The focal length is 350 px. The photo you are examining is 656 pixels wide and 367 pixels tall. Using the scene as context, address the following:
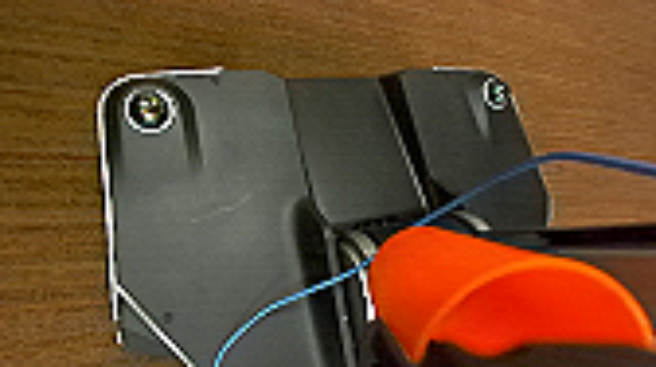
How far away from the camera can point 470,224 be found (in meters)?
0.42

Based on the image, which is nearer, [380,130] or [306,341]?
[306,341]

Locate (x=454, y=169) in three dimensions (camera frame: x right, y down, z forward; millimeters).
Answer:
(196, -21, 547)

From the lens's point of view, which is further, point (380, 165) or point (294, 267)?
point (380, 165)

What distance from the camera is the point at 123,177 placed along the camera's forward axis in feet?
1.27

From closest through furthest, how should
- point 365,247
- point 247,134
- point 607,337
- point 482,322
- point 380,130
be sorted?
point 607,337 → point 482,322 → point 365,247 → point 247,134 → point 380,130

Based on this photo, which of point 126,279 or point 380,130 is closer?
point 126,279

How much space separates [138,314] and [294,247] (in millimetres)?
173

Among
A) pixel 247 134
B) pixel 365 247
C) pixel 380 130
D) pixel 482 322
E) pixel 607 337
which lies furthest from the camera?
pixel 380 130

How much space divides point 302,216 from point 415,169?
21.4 centimetres

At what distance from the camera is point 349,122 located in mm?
552

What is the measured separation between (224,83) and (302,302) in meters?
0.29

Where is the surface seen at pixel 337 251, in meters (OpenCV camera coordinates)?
(0.011, 0.073, 0.379)

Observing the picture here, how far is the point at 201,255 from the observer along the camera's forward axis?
389 millimetres

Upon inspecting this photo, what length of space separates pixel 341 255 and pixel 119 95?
1.028 feet

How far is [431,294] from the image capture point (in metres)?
0.13

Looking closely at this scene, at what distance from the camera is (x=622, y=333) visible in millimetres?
118

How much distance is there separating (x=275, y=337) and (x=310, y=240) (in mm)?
110

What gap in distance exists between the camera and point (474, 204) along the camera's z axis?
1.783ft

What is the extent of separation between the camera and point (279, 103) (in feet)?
1.56

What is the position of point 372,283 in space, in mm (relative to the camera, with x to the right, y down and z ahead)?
(22, 50, 177)

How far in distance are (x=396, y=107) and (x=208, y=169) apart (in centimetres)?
31.4

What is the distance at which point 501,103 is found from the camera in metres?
0.61
